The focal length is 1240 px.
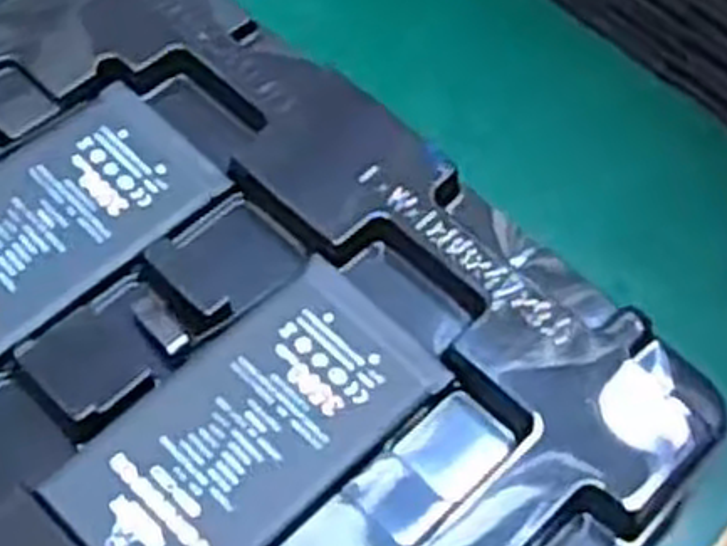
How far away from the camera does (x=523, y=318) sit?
290 millimetres

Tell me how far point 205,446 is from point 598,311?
0.316 ft

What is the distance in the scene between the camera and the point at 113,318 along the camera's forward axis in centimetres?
28.7

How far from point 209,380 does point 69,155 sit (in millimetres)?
72

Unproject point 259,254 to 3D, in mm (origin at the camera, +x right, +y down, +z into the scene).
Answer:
(-25, -4, 298)

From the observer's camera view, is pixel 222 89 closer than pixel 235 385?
No

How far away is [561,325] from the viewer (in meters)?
0.290

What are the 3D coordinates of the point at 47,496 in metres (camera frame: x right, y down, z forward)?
(-0.067, 0.047, 0.262)

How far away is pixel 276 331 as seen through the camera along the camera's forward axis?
287 millimetres

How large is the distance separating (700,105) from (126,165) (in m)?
0.174

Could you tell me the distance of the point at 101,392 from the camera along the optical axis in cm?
27.6

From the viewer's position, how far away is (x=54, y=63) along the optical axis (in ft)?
1.046

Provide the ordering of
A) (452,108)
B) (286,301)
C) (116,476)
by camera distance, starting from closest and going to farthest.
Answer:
1. (116,476)
2. (286,301)
3. (452,108)

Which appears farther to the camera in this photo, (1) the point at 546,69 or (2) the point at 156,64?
(1) the point at 546,69

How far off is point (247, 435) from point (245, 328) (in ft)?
0.089

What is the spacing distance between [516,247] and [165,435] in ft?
0.320

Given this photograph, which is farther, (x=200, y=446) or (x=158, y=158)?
(x=158, y=158)

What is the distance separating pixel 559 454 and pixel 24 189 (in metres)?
0.143

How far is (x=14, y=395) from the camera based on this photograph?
274mm

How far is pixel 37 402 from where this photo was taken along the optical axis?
0.896 ft

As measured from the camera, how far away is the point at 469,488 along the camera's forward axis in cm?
27.1

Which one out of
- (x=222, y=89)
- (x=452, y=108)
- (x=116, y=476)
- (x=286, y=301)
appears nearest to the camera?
(x=116, y=476)

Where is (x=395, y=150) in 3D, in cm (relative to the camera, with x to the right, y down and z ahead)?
(0.8, -3.1, 31.1)
